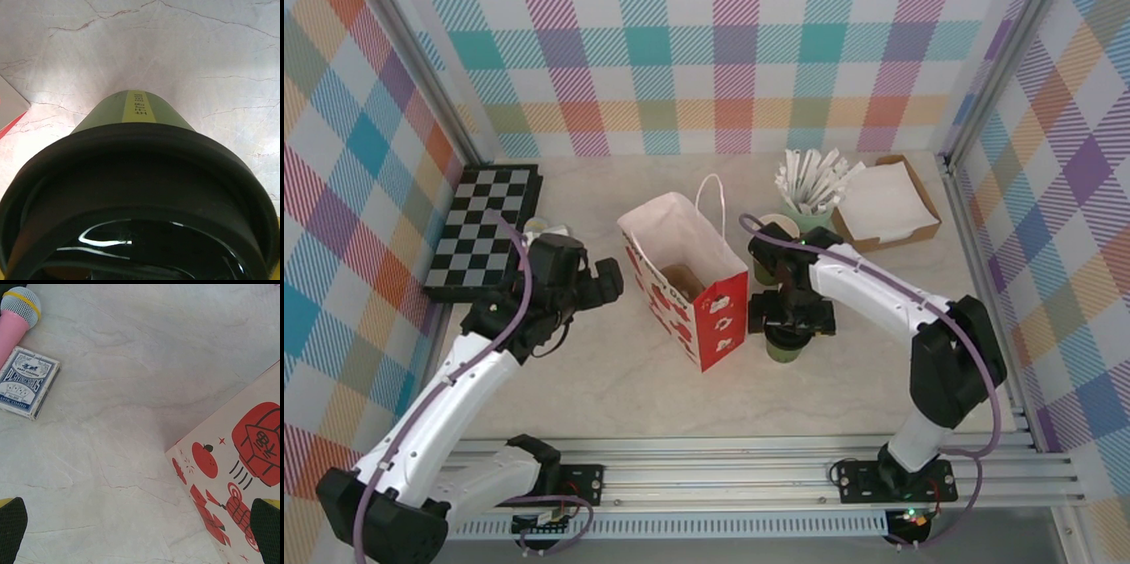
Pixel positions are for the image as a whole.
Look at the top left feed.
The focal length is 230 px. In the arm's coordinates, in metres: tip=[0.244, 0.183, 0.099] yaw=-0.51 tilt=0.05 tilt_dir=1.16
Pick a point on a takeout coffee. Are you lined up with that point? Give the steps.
Takeout coffee: pixel (134, 175)
Going straight down, the gripper lands at: (131, 140)
Gap right in the image: about 0.001 m
Gap up in the image: about 0.039 m (as if seen from straight overhead; perspective puts the point's pixel below the landing spot)
Image right, in the arm's axes = (cos(yaw), sin(yaw)) = (cos(-0.51), sin(-0.51)) = (0.873, -0.488)
Image up, in the arm's axes = (-sin(yaw), cos(yaw)) = (0.488, 0.873)
Move = gap right * image right + gap up * image up = 0.001 * (0.873, -0.488) + 0.039 * (0.488, 0.873) = (0.020, 0.034) m
Goal = tip + move = (0.244, 0.183) + (0.020, 0.034) = (0.264, 0.217) m
Distance to move = sqrt(0.020^2 + 0.034^2) = 0.039 m
Lined up (within 0.02 m)? 0.039 >= 0.02, so no
